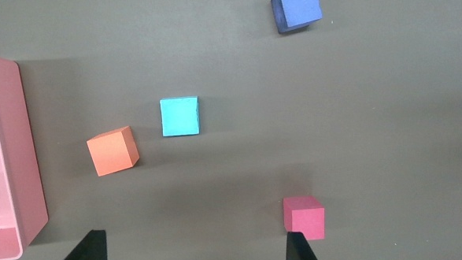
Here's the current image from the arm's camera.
How far does the arm still need to advance before the fingertips are even with the pink bin @ (21,218)?
Around 11.8 inches to go.
Do you know how far the fingertips are from the block @ (112,149)?
Around 14.4 inches to the block @ (112,149).
teleop check: sideways distance from claw to the pink bin @ (21,218)?
Should be 11.7 inches left.
